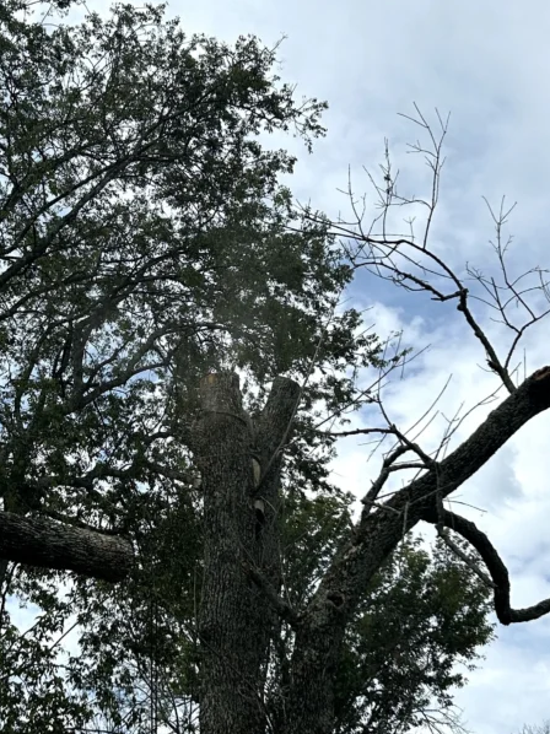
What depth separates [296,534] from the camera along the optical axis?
16.4m

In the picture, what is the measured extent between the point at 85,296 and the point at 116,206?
3.89ft

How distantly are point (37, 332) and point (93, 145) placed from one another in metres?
2.23

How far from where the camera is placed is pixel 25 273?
521 inches

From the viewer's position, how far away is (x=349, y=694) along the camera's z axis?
17.6m

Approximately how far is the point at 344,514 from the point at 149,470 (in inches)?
133

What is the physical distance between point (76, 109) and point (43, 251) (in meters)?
1.75

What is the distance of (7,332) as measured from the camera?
43.2 ft

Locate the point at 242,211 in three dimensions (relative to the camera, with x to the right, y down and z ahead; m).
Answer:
(-0.39, -1.83, 14.01)

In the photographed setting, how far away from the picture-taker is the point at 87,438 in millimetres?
12167

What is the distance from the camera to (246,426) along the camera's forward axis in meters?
9.25

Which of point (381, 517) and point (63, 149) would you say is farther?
point (63, 149)

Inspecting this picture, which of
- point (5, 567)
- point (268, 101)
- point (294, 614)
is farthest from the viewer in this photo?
point (268, 101)

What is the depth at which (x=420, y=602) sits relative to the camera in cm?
1886

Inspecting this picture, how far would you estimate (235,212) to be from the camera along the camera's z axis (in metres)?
14.0

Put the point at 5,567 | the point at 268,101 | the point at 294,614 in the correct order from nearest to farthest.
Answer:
the point at 294,614, the point at 5,567, the point at 268,101

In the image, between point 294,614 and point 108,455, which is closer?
point 294,614

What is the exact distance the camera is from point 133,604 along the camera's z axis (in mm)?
12176

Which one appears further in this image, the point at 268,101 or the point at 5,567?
the point at 268,101

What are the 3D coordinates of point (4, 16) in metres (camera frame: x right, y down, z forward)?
(-3.05, -3.94, 13.35)

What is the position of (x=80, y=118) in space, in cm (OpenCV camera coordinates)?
(-219, -279, 1331)

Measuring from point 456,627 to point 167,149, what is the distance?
942cm

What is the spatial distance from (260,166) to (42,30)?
3.01m
